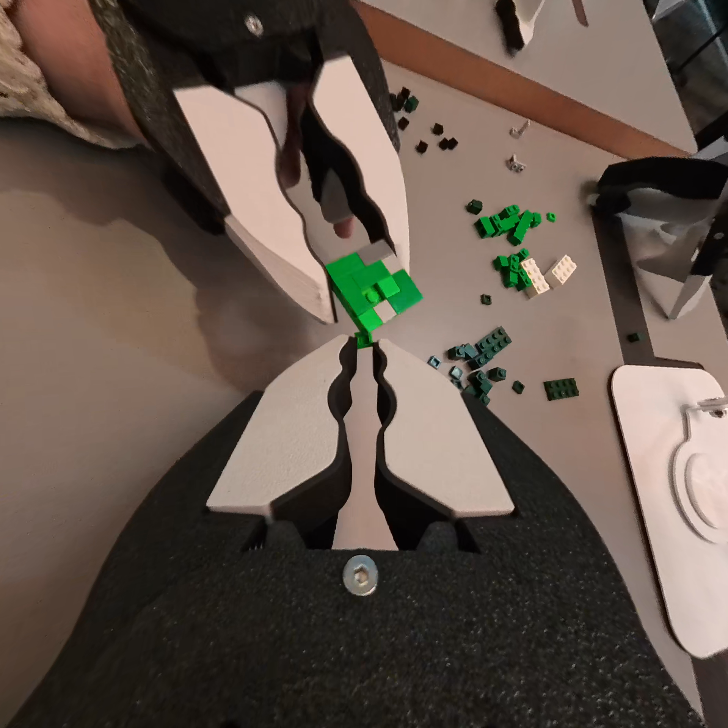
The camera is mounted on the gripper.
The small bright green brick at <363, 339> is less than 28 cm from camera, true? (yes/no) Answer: Yes.
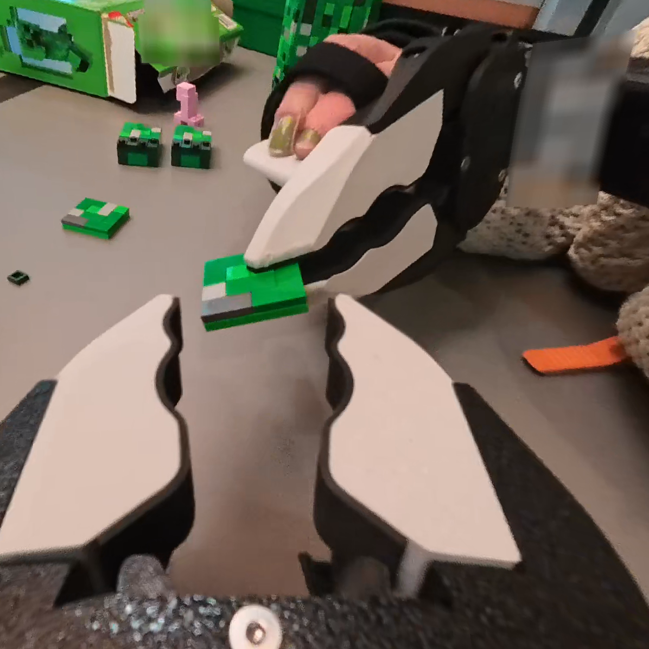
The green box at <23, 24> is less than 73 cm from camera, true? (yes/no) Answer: Yes.
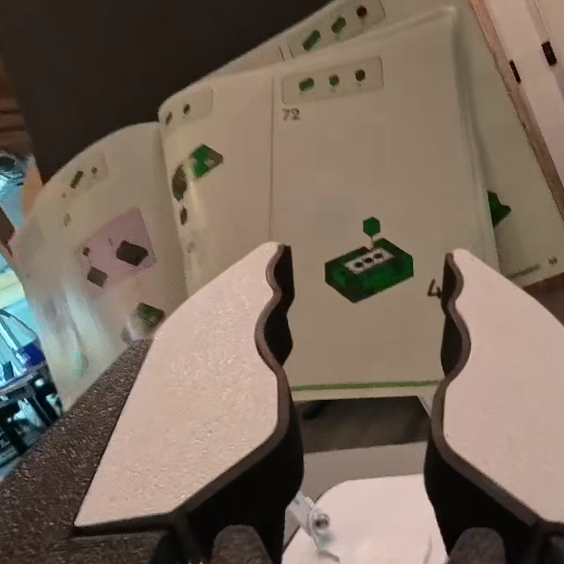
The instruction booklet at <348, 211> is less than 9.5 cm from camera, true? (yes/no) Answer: No.
